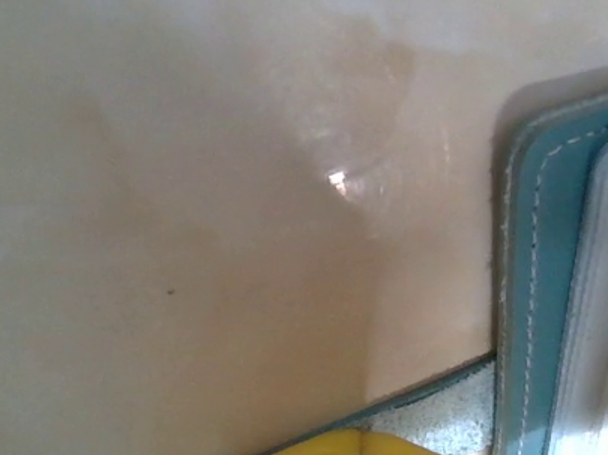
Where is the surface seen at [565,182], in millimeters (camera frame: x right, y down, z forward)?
(33, -6, 72)

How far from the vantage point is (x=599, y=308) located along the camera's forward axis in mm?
85

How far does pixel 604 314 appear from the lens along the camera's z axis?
0.281 feet

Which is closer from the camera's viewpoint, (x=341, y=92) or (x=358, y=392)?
(x=341, y=92)

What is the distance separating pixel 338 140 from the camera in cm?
6.4

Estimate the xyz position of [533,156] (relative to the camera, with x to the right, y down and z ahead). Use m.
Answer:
(0.028, -0.009, 0.070)

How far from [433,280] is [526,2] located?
0.120 ft

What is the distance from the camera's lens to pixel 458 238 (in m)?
0.077

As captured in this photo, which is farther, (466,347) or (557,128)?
(466,347)

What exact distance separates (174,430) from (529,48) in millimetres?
65

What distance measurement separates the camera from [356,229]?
71 millimetres

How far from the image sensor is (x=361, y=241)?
0.238ft

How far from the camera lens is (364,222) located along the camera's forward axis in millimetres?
71

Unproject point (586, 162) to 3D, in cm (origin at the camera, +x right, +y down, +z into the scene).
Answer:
(3.6, -0.8, 7.2)

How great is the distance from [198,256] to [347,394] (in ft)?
0.112

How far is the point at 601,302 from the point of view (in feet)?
0.276

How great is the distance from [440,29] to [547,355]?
55 mm

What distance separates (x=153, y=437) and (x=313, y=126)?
46mm

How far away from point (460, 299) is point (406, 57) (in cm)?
3.8

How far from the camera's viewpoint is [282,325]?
0.076 meters
